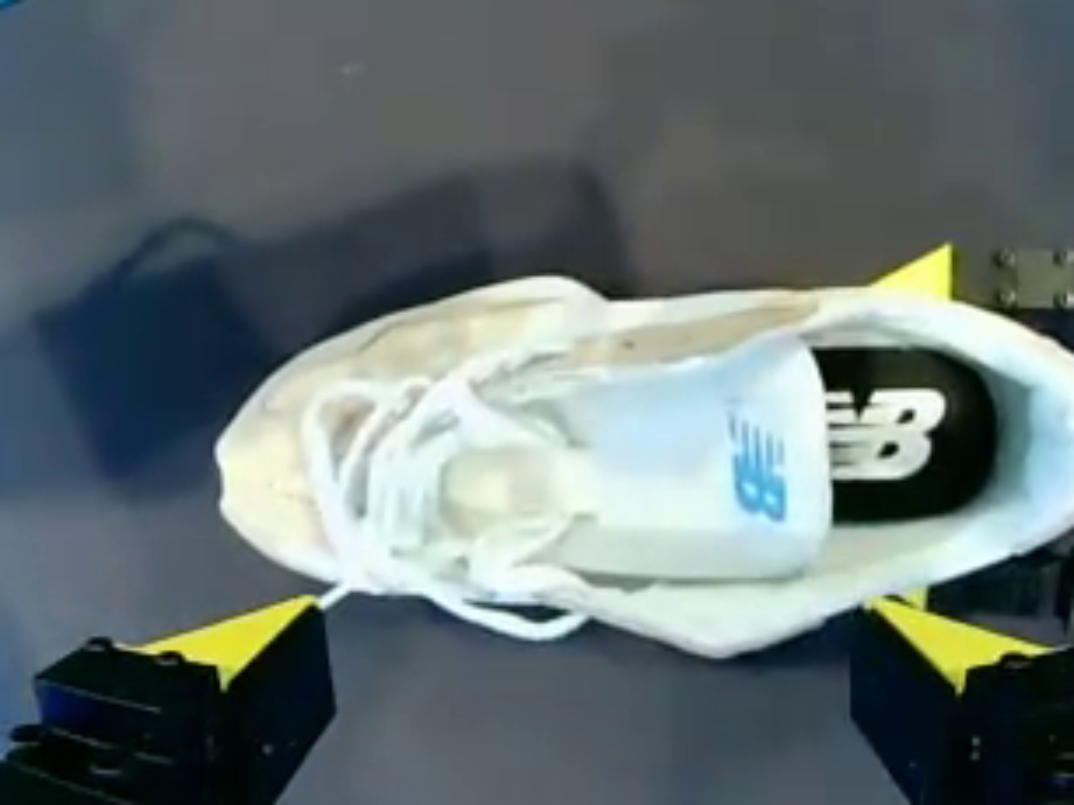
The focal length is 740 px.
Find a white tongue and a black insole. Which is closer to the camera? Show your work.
White tongue: pixel (690, 474), depth ≈ 18.5 cm
Black insole: pixel (907, 411), depth ≈ 22.7 cm
Comparison: 18.5 < 22.7
Closer to the camera: white tongue
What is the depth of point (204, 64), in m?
0.301
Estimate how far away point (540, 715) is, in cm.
27.5
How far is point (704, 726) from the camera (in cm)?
26.9
